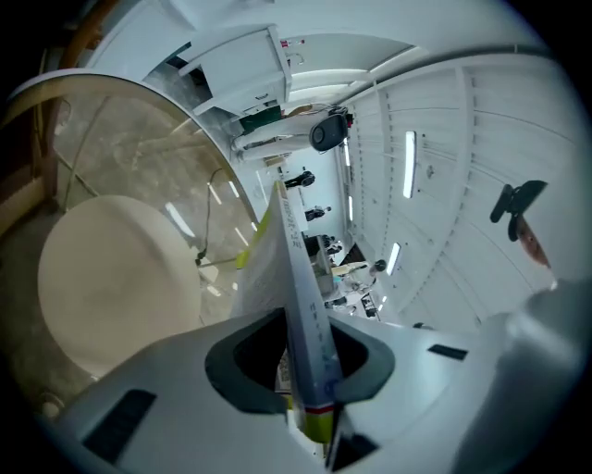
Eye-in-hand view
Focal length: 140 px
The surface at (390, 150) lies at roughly 2.59 metres from the camera.
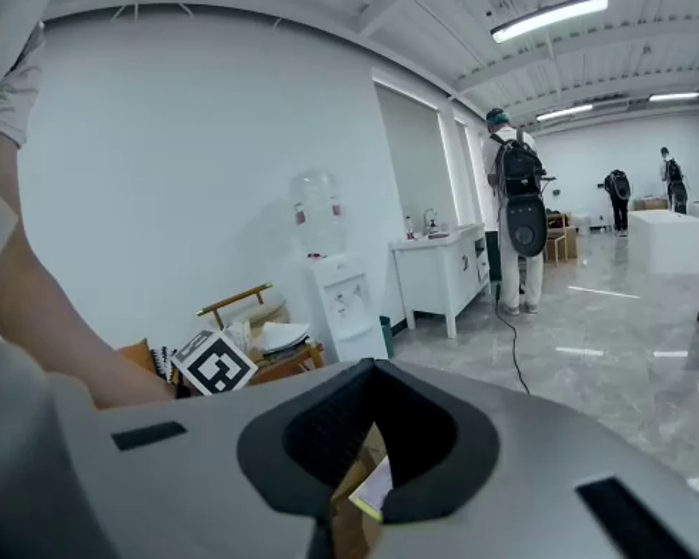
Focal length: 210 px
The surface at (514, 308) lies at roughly 1.57 metres from the camera.
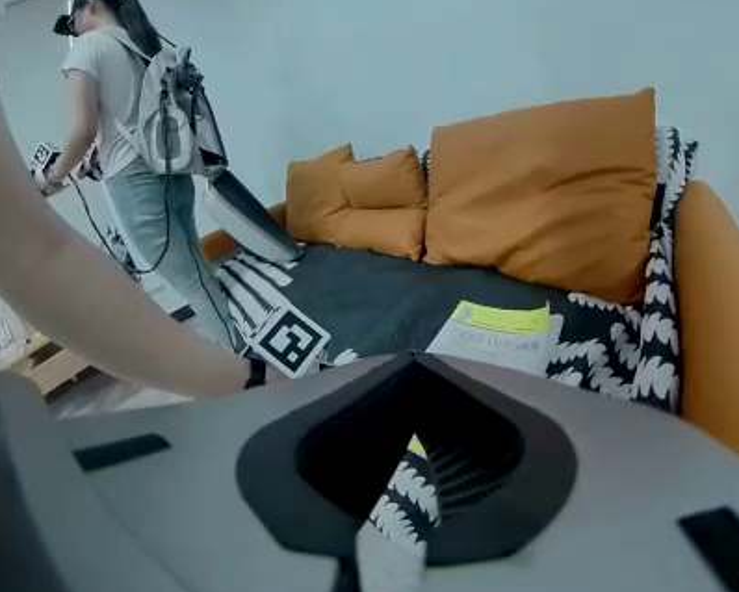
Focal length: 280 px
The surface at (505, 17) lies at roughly 0.40 metres from the camera.
